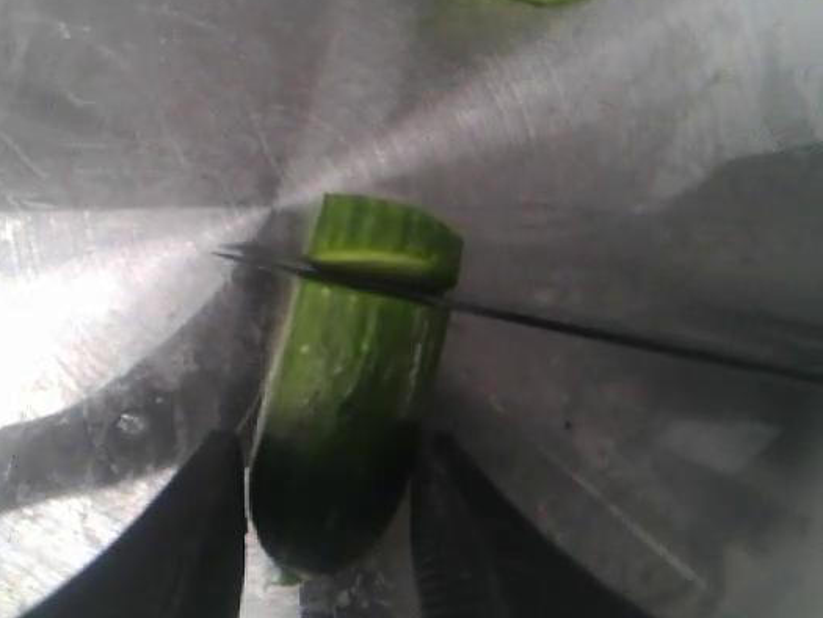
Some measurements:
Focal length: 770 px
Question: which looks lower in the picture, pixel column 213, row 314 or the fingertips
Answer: the fingertips

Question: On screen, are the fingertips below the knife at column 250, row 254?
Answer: yes

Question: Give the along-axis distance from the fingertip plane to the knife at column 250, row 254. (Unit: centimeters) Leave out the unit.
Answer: 2.3

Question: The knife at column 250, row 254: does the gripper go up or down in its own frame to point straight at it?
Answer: up

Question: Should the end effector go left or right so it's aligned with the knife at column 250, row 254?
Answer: left

